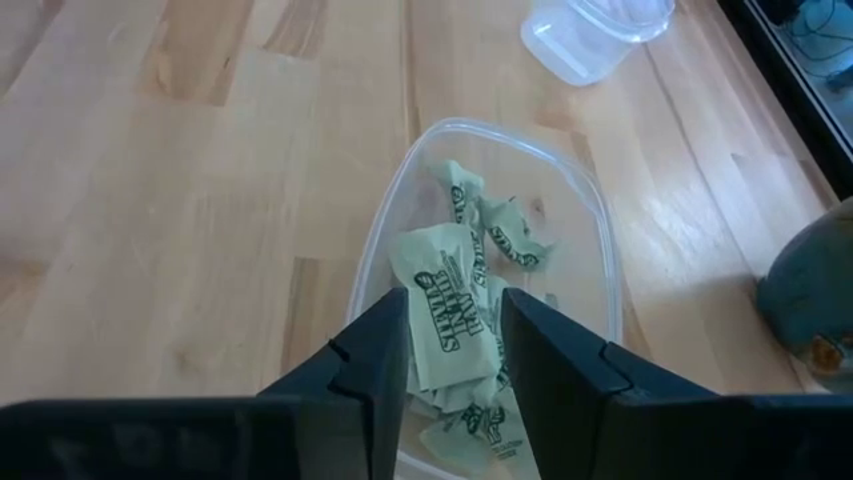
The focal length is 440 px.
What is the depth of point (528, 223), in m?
0.239
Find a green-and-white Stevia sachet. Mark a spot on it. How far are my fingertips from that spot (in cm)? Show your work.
Where the fingertips would meet: at (466, 313), depth ≈ 10.9 cm
Green-and-white Stevia sachet: at (455, 344), depth ≈ 16.4 cm
Ahead = object depth - fingertip depth = 16.4 - 10.9 = 5.5 cm
Right of the fingertips ≈ 0.1 cm
Down from the fingertips ≈ 2.1 cm
Total distance = sqrt(ahead^2 + right^2 + down^2) = sqrt(5.5^2 + 0.1^2 + 2.1^2) = 5.9 cm
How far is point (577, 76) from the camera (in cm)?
31.7
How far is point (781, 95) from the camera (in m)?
0.396
